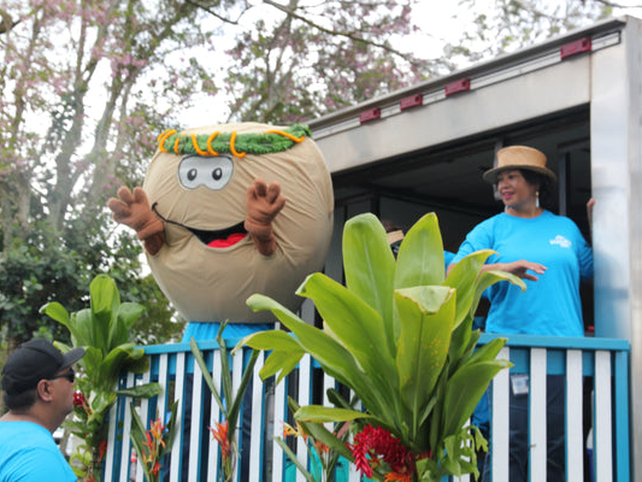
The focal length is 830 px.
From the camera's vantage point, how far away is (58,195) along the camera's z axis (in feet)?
37.1

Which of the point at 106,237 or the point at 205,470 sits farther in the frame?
the point at 106,237

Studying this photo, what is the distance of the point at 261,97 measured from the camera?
43.3 feet

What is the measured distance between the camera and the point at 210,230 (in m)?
4.90

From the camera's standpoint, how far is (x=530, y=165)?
431 centimetres

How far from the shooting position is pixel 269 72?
13.1m

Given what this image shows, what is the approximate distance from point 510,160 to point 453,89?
23.8 inches

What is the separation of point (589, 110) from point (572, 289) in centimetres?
89

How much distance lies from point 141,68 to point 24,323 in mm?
4989

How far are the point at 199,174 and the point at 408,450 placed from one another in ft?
8.52

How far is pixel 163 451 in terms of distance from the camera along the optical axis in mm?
4315

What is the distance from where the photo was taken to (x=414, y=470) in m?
2.81

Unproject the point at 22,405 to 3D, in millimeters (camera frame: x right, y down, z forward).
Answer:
(-1090, 600, 3027)

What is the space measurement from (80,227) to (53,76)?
232cm

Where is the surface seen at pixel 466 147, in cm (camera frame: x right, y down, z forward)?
(85, -55, 487)

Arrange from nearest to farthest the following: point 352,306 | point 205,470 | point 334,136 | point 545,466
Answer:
point 352,306, point 545,466, point 205,470, point 334,136

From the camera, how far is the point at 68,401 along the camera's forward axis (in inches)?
124

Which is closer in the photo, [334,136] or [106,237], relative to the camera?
[334,136]

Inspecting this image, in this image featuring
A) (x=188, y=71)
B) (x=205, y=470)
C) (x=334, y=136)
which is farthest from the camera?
(x=188, y=71)

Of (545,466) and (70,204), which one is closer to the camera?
(545,466)

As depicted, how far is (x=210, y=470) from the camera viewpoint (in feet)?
13.3

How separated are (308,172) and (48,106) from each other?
24.1 feet

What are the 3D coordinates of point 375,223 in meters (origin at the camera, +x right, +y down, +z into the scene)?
(0.19, -0.06, 2.89)
